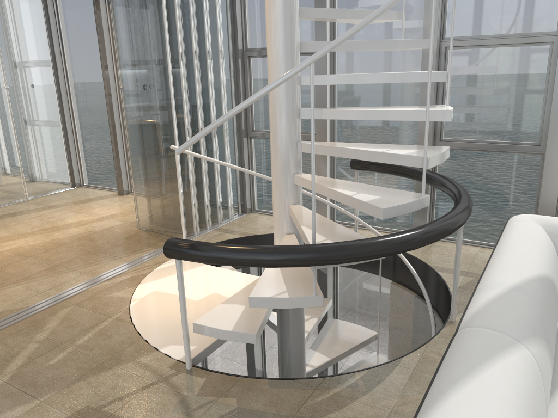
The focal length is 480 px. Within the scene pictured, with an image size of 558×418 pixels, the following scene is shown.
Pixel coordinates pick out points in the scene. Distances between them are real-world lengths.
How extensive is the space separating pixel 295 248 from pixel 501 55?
246cm

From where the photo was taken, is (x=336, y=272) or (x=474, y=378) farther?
(x=336, y=272)

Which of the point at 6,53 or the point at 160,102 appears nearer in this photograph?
the point at 160,102

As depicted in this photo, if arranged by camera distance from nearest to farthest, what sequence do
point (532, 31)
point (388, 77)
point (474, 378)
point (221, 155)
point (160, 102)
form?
point (474, 378)
point (388, 77)
point (532, 31)
point (160, 102)
point (221, 155)

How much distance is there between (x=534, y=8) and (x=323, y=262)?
257 centimetres

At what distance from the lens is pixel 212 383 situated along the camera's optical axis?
2.33 m

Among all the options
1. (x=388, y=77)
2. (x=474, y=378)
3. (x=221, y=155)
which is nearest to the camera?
(x=474, y=378)

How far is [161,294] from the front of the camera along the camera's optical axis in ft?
10.8

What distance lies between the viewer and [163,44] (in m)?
3.83

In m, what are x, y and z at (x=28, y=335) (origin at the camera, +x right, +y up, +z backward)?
(-1.46, -0.74, -2.82)

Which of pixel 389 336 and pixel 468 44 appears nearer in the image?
pixel 468 44

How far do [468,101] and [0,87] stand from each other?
192 inches

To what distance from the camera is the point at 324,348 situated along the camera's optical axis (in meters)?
4.01

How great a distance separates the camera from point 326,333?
167 inches

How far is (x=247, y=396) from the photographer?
2235mm

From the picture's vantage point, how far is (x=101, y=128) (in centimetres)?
597

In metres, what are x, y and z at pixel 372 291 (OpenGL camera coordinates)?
(0.91, -0.80, -4.67)

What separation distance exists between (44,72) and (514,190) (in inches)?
210

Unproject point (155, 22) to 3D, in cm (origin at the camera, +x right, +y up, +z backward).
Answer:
(-98, 148, -383)

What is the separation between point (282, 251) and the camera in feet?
6.90

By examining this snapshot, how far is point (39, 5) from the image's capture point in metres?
5.69

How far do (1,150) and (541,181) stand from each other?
17.9 ft

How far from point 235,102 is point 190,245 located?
273cm
